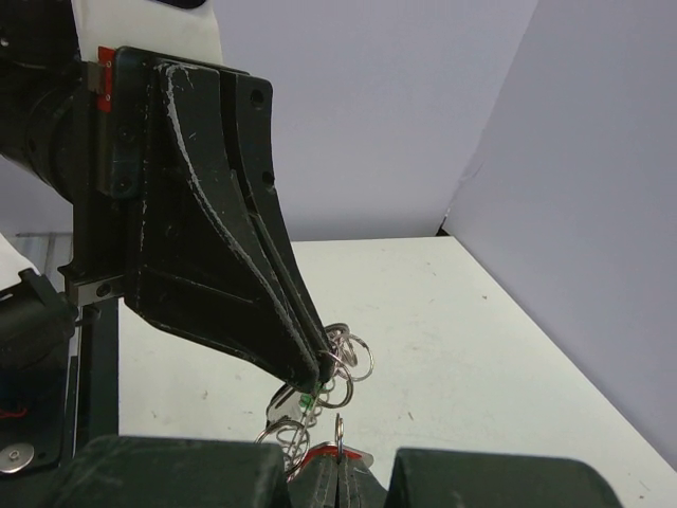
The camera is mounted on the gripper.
Input: Tell me the distance between the camera and pixel x=495, y=218. (in inches)
Output: About 33.8 in
Input: Please compare pixel x=588, y=221 and pixel x=150, y=89 and say which is nearer to the camera.
Output: Pixel x=150, y=89
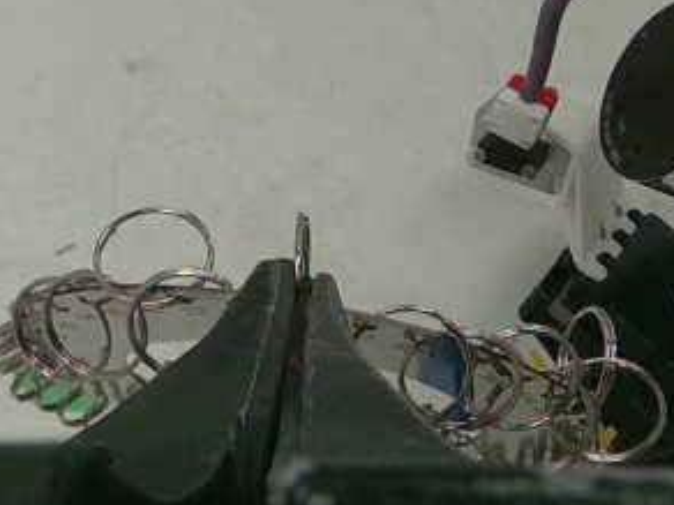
Input: Tell me the distance between the camera and pixel x=645, y=374. (in inches)
Output: About 12.6 in
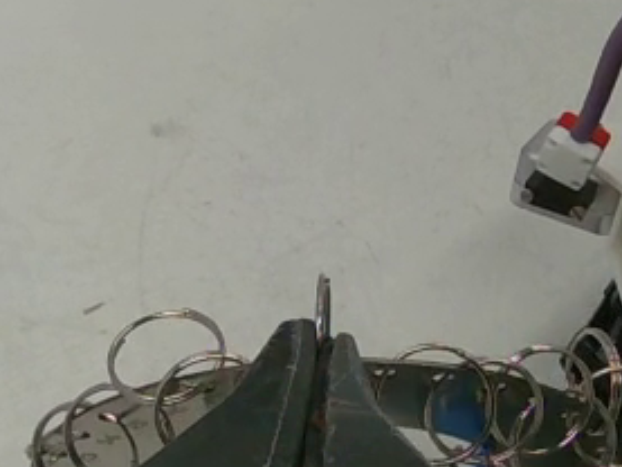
Input: Tell me the distance between the camera and pixel x=560, y=28. (in inches)
Output: About 22.9 in
